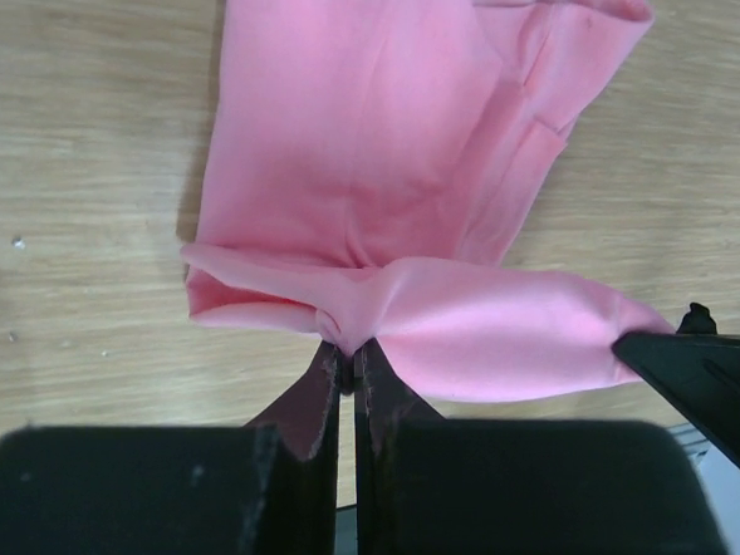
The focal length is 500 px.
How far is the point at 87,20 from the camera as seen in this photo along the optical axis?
20.2 centimetres

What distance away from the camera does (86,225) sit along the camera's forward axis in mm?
241

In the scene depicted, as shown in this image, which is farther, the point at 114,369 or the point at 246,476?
the point at 114,369

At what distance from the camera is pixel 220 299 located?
0.235 metres

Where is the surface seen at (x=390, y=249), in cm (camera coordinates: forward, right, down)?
(30.1, 1.2, -1.7)

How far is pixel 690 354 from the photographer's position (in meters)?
0.224

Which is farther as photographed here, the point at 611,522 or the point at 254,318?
the point at 254,318

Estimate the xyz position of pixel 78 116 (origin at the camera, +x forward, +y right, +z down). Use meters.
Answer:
(0.217, -0.131, -0.072)

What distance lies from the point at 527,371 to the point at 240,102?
181 millimetres

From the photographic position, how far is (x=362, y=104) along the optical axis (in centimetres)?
25.9

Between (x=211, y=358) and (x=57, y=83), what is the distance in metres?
0.171

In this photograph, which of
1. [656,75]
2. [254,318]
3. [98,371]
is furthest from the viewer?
[656,75]

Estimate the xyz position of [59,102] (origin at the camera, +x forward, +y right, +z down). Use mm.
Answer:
(212, -136, -77)

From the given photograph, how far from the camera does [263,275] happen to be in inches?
8.26

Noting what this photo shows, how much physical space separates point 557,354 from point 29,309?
0.866 ft

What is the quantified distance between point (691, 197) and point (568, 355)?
0.266 m

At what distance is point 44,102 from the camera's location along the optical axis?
0.689 ft

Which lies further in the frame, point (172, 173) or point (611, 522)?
point (172, 173)

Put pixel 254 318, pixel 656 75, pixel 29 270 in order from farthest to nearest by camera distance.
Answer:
pixel 656 75
pixel 29 270
pixel 254 318

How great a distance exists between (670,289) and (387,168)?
13.06 inches

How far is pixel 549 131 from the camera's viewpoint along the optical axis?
0.980 feet

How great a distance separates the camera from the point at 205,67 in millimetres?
227

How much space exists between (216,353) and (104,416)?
0.078 metres
